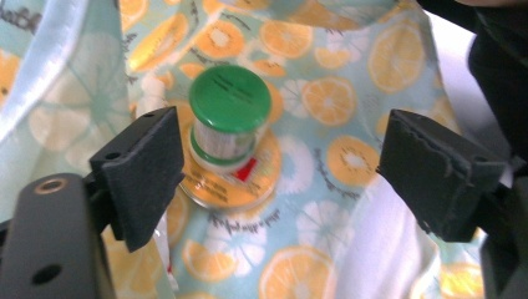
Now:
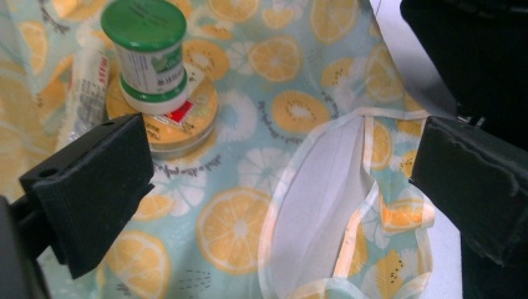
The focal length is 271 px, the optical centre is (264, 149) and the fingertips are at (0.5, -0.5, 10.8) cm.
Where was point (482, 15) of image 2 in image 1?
out of view
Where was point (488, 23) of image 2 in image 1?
out of view
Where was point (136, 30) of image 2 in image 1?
[217, 103]
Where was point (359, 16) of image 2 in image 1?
[424, 68]
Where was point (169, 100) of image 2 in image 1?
[237, 162]
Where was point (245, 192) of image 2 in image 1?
[304, 251]
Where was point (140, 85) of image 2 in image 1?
[215, 153]
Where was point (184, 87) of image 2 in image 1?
[252, 149]
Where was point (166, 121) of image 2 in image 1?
[232, 181]
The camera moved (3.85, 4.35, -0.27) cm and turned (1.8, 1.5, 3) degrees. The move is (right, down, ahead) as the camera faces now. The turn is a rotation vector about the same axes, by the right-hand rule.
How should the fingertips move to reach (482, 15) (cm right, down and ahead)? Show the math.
Same point in image 1: out of view, so can't triangulate
Estimated depth ≈ 18.3 cm
Right of the camera ≈ 14.9 cm
Down from the camera ≈ -9.1 cm
From the fingertips = (right, down, depth) - fingertips = (14.9, -9.1, 18.3) - (0.5, -0.5, 10.8) = (14.4, -8.6, 7.5) cm
Between the fingers? no
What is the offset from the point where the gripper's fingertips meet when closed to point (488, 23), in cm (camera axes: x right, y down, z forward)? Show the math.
Same point in image 1: out of view, so can't triangulate
Estimated depth ≈ 18.4 cm
Right of the camera ≈ 15.4 cm
Down from the camera ≈ -8.7 cm
From the fingertips = (right, down, depth) - fingertips = (15.4, -8.7, 18.4) - (0.5, -0.5, 10.8) = (14.9, -8.2, 7.6) cm
Between the fingers? no
